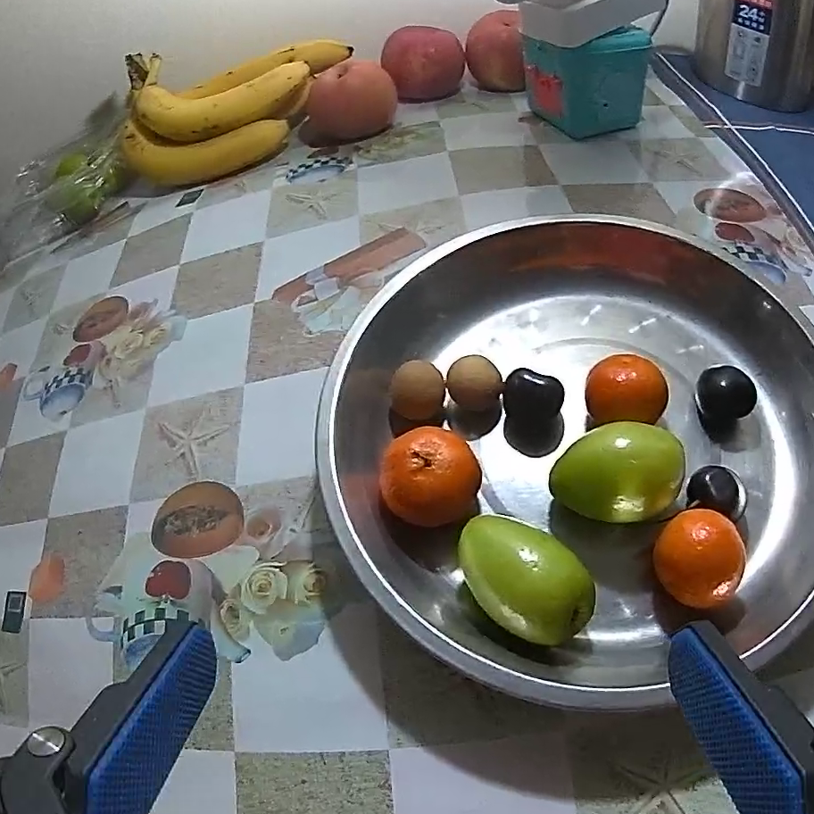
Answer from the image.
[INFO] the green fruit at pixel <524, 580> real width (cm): 3.6
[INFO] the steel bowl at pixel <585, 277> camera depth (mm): 270
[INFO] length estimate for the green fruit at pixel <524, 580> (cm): 5.7
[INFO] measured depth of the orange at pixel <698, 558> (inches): 7.0
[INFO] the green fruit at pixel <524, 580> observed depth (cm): 18.3
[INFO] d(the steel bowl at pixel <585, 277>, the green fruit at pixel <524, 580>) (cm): 17.2
